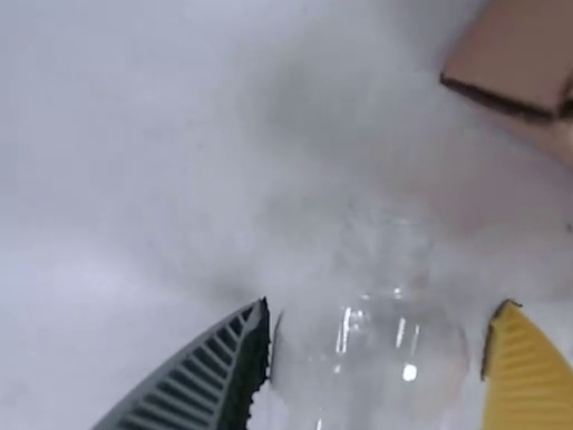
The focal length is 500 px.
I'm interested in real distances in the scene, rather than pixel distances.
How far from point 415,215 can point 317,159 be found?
1.13 inches

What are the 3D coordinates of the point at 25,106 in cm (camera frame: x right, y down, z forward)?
(-5.9, -2.4, 11.6)

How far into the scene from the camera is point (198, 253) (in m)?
0.130

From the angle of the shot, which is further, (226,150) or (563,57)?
(226,150)

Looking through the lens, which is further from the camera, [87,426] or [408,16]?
[87,426]

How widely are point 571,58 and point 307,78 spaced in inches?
2.45

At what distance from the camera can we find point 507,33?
0.272 ft

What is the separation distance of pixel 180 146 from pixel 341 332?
60 mm

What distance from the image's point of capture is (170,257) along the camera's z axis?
5.13 inches

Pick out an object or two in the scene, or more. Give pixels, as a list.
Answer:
- clear bottle [376,358]

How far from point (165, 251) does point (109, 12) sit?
0.186ft

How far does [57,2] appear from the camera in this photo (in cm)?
10.8

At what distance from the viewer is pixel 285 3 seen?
107mm

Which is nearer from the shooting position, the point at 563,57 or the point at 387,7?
the point at 563,57

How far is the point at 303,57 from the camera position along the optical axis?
0.366 ft

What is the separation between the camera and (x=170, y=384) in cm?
9.4

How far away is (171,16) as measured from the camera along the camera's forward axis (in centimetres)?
10.9

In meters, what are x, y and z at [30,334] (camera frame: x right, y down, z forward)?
(-0.069, 0.032, 0.139)
